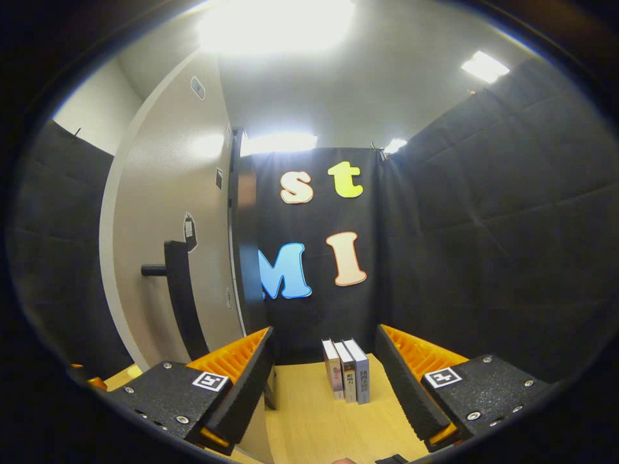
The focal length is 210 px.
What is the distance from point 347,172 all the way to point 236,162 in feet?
2.848

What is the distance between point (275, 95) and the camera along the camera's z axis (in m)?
1.771

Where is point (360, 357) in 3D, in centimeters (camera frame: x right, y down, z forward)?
(12.8, 37.9, 43.8)

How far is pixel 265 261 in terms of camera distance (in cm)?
98.6

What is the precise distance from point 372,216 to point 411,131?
7.130ft

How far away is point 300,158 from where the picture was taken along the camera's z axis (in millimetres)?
1222

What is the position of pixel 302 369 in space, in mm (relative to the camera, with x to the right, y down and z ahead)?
(-43, 685, 712)

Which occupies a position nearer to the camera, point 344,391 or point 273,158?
point 344,391

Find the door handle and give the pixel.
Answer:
(181, 296)

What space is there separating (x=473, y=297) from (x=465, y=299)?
40 millimetres

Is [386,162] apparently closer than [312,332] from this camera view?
No

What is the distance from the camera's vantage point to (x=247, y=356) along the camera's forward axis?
99mm

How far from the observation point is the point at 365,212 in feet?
3.596

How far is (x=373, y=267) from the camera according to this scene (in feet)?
3.272

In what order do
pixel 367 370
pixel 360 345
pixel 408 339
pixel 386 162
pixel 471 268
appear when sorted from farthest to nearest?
1. pixel 386 162
2. pixel 360 345
3. pixel 471 268
4. pixel 367 370
5. pixel 408 339

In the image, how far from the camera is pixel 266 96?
176.9cm

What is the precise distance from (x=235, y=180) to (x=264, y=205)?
0.646 metres

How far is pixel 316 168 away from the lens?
1195 millimetres
